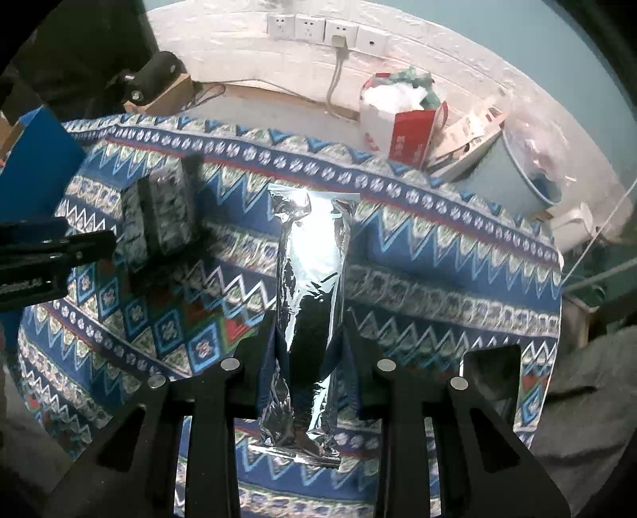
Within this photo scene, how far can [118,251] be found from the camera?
7.13 inches

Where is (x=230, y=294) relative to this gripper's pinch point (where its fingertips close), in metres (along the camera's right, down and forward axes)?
(-0.062, -0.008, 0.054)

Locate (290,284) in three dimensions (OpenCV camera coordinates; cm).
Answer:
(-0.8, 1.1, 10.1)

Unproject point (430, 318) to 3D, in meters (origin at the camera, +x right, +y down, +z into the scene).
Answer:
(0.100, 0.050, 0.180)

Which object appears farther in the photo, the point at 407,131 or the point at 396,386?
the point at 407,131

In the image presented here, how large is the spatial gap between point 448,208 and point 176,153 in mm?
258

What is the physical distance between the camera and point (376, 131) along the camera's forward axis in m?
0.481

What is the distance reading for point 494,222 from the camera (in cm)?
18.3

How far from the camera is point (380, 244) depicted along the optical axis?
0.187 meters

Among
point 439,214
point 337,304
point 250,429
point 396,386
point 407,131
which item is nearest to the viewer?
point 396,386

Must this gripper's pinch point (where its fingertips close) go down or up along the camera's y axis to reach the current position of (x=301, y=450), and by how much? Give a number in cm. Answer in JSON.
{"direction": "down", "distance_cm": 4.8}

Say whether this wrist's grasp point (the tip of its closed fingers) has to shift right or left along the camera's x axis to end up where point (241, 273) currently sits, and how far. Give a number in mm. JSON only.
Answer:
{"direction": "left", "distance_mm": 54}

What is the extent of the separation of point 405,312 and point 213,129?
23.5 cm

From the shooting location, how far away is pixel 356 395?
0.068 meters

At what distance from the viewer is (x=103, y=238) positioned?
0.117 metres

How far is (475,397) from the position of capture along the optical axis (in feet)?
0.174

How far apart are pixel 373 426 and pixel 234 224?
0.657ft

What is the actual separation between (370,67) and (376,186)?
1.872ft

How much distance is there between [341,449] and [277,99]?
90.8cm

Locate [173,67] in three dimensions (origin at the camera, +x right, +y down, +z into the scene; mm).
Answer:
(-500, -707, 598)

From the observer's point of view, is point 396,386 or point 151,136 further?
point 151,136

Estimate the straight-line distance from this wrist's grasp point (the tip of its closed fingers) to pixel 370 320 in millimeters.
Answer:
71

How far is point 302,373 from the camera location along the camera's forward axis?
3.68 inches

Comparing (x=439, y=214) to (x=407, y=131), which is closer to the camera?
(x=439, y=214)

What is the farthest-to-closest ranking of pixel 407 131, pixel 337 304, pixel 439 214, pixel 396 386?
pixel 407 131 > pixel 439 214 > pixel 337 304 > pixel 396 386

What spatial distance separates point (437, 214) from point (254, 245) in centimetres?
15.4

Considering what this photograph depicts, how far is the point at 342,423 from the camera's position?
0.517 ft
